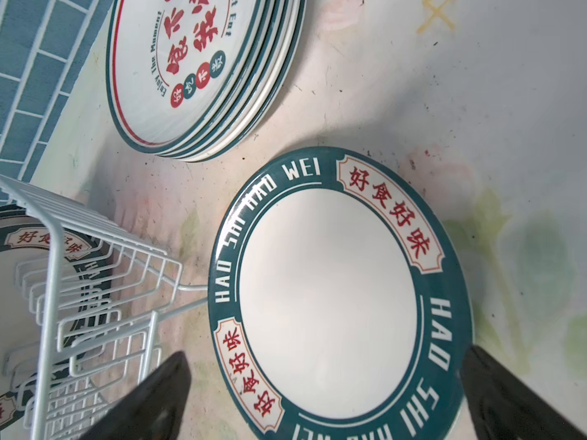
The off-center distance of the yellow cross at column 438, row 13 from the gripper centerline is 7 cm to the right.
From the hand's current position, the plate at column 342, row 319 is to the right.
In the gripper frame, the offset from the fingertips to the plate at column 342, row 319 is 1 cm to the right, 4 cm down and 5 cm forward.
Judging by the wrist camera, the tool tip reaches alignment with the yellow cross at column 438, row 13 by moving up.
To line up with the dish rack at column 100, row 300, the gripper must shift left.
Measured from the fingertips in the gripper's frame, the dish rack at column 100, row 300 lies 26 cm to the left, 16 cm down and 19 cm forward.
